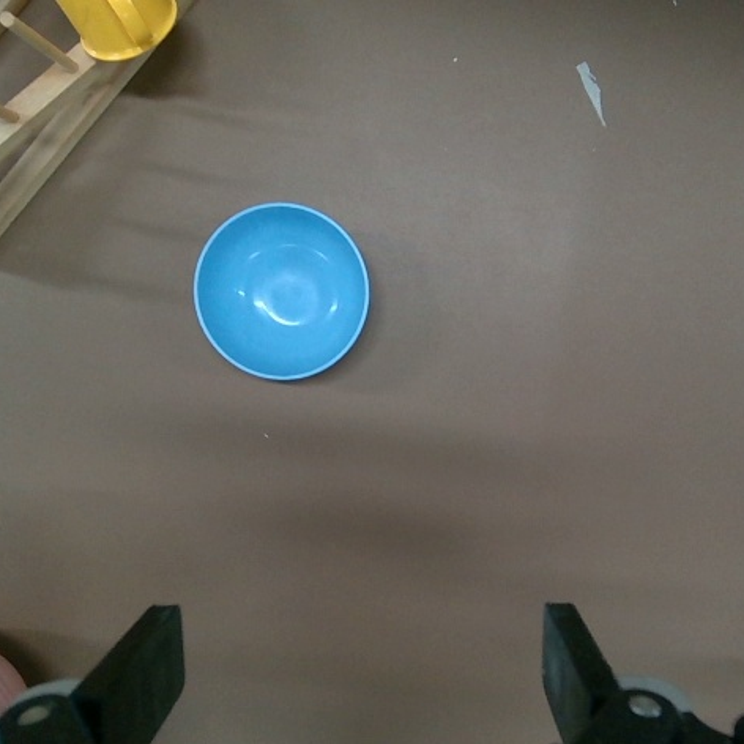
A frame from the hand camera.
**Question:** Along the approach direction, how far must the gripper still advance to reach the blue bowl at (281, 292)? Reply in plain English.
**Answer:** The gripper's remaining advance to be level with the blue bowl at (281, 292) is 34.9 centimeters.

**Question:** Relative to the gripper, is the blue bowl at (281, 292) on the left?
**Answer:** Yes.

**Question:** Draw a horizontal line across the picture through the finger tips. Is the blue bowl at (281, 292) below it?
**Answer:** No.

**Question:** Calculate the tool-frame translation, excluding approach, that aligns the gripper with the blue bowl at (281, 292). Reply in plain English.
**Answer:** The alignment correction needed for the blue bowl at (281, 292) in the gripper's frame is 9.1 centimeters to the left and 10.9 centimeters up.

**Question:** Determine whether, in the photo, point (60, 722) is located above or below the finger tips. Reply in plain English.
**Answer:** Point (60, 722) appears below the finger tips in the photo.

